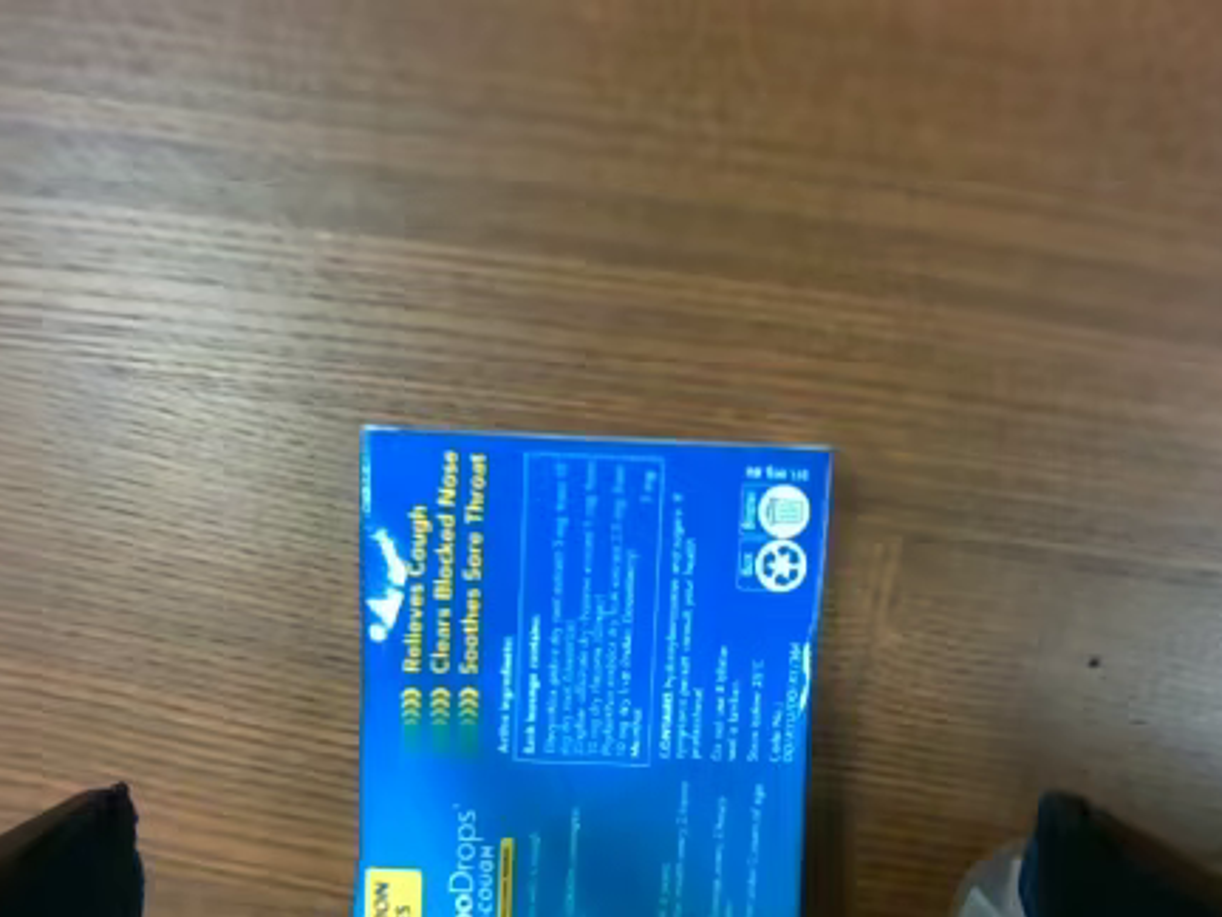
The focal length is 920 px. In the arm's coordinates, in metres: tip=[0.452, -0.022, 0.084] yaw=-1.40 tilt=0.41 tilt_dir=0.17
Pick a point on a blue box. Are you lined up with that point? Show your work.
Blue box: pixel (595, 570)
Going straight down, the gripper lands at: (584, 688)
Gap right in the picture ~ 0.001 m
Gap up in the picture ~ 0.020 m
Picture right, in the arm's axes = (cos(yaw), sin(yaw)) = (cos(-1.40), sin(-1.40)) = (0.170, -0.985)
Picture up, in the arm's axes = (-sin(yaw), cos(yaw)) = (0.985, 0.170)
Move = gap right * picture right + gap up * picture up = 0.001 * (0.170, -0.985) + 0.020 * (0.985, 0.170) = (0.020, 0.002) m
Goal = tip + move = (0.452, -0.022) + (0.020, 0.002) = (0.472, -0.020) m
Length of the move = sqrt(0.020**2 + 0.002**2) = 0.02010 m
Lined up (within 0.02 m)? 0.02010 >= 0.02, so no
